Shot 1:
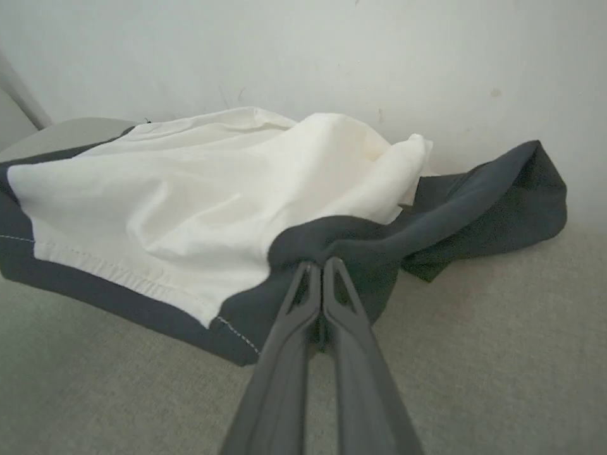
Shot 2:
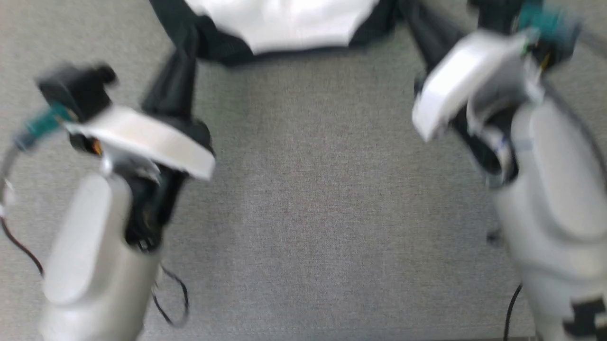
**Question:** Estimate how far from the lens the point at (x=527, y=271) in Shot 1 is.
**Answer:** 7.5 in

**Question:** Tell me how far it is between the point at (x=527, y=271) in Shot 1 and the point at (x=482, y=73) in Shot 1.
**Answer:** 8.7 in

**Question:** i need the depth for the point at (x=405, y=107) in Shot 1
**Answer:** 14.6 in

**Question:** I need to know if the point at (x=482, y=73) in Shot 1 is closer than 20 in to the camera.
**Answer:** yes

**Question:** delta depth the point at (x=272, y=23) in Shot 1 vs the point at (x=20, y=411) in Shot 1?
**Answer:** 8.1 in

